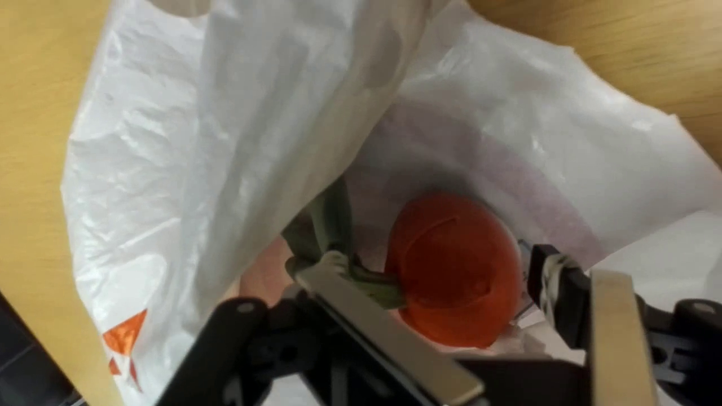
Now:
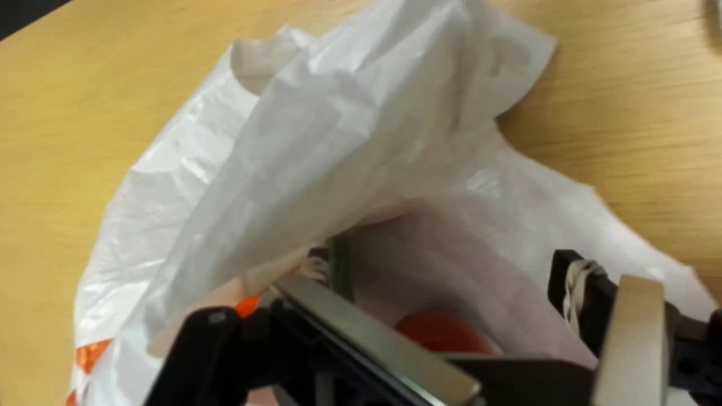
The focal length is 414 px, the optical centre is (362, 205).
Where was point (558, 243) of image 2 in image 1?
[542, 110]
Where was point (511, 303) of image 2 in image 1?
[500, 176]
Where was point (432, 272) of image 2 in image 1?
[418, 162]
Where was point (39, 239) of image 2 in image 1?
[6, 204]
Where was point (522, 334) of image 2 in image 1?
[513, 202]
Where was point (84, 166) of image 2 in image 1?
[17, 119]
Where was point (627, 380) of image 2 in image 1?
on the gripper
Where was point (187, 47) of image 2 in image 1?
out of view
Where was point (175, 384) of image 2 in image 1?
on the gripper
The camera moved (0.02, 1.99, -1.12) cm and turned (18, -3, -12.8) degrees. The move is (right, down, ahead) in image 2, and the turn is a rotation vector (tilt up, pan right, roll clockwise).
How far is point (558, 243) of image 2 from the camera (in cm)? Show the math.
Match in image 1: (542, 110)
Lens distortion: small
Without the rotation = (542, 110) rotated by (-18, 3, 12.8) degrees = (569, 285)
Parallax in y = 285 − 243 = 42 px
Pixels from centre = 285 − 205 = 80 px
Depth = (focal length × move down − pixels from centre × move ahead) / parallax = (414 × 1.99 − 80 × (-1.12)) / 42 = (823.86 − (-89.6)) / 42 = 913.46 / 42 = 21.7 cm
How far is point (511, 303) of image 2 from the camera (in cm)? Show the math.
Match in image 1: (500, 176)
Lens distortion: small
Without the rotation = (500, 176) rotated by (-18, 3, 12.8) degrees = (519, 344)
Parallax in y = 344 − 303 = 41 px
Pixels from centre = 344 − 205 = 139 px
Depth = (focal length × move down − pixels from centre × move ahead) / parallax = (414 × 1.99 − 139 × (-1.12)) / 41 = (823.86 − (-155.68)) / 41 = 979.54 / 41 = 23.9 cm
